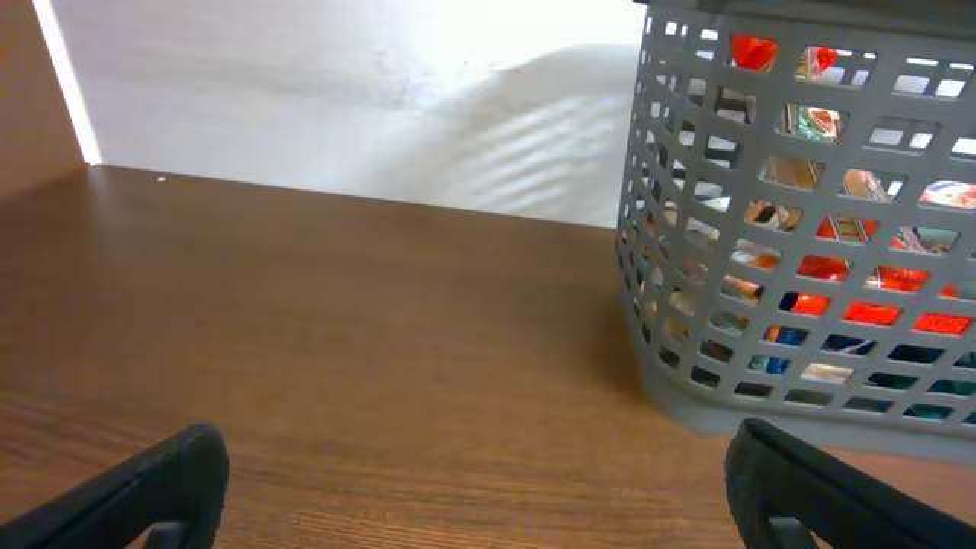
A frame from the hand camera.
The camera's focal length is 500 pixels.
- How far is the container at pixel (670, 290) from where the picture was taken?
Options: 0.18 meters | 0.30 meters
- 0.30 meters
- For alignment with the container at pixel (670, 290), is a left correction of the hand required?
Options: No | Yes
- No
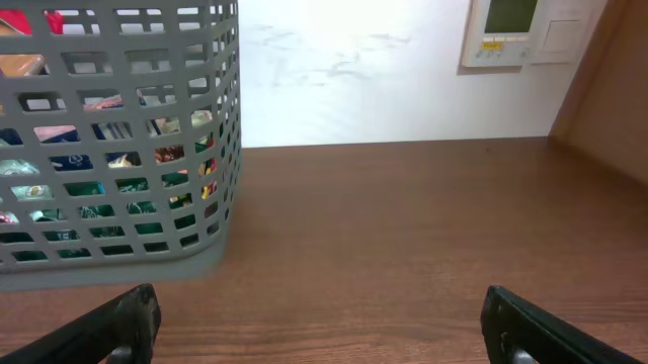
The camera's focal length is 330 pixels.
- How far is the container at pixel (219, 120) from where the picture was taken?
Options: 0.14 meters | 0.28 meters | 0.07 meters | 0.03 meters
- 0.28 meters
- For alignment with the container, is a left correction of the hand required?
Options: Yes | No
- Yes
